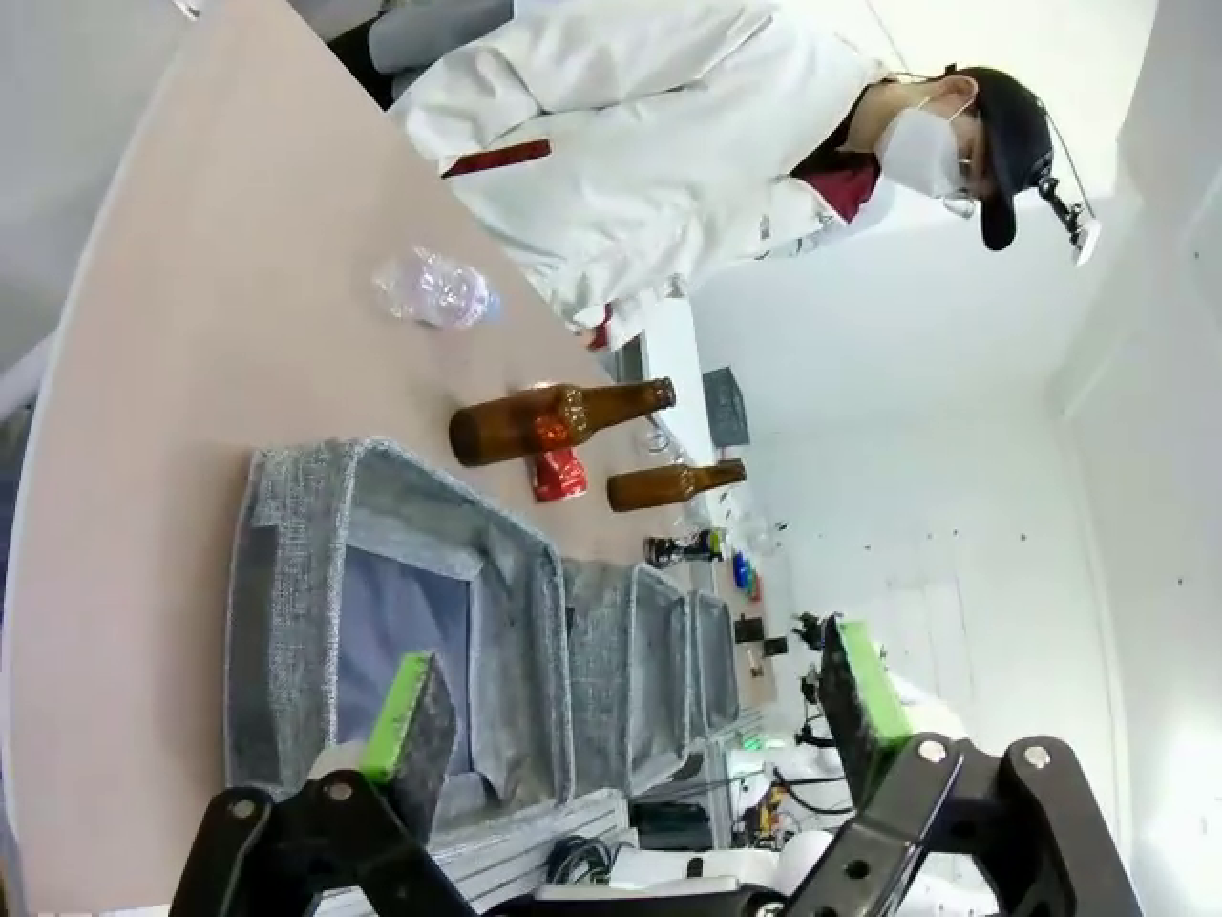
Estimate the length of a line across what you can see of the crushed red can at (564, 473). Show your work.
Physical size ≈ 5.8 cm
Opposite edges: (531, 482), (584, 468)
Size in pixels = √((584 − 531)² + (482 − 468)²) = 55 px
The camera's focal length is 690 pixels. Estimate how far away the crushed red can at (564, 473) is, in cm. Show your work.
Depth = focal length × physical size / size in pixels = 690 × 5.8 / 55 = 72.8 cm
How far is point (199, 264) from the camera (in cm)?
33.4
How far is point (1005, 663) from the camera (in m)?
2.917
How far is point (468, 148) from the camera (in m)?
0.811
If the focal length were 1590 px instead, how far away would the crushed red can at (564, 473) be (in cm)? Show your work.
Depth = focal length × physical size / size in pixels = 1590 × 5.8 / 55 = 167.7 cm
